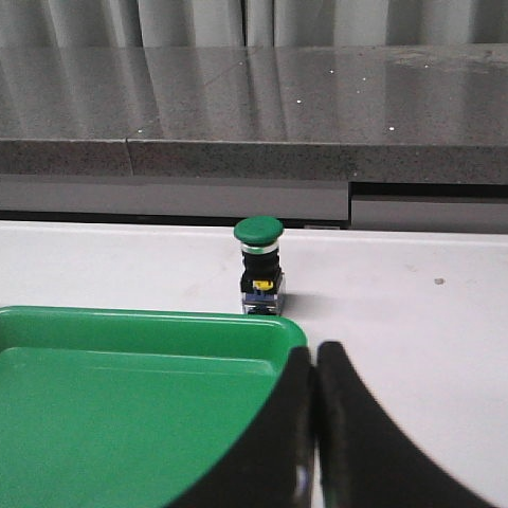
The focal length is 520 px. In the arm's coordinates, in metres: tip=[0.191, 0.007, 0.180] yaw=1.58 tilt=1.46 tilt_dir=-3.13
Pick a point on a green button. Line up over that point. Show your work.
Green button: at (261, 230)
Where the gripper would land: below the image
Gap right in the image: about -0.044 m
Gap up in the image: about 0.264 m
Image right, in the arm's axes = (cos(yaw), sin(yaw)) = (cos(1.58), sin(1.58)) = (-0.009, 1.000)
Image up, in the arm's axes = (-sin(yaw), cos(yaw)) = (-1.000, -0.009)
Move = gap right * image right + gap up * image up = -0.044 * (-0.009, 1.000) + 0.264 * (-1.000, -0.009) = (-0.264, -0.046) m
Goal = tip + move = (0.191, 0.007) + (-0.264, -0.046) = (-0.073, -0.039) m
Distance to move = sqrt((-0.264)^2 + (-0.046)^2) = 0.268 m
Lined up before moving (within 0.02 m)? 0.268 >= 0.02, so no
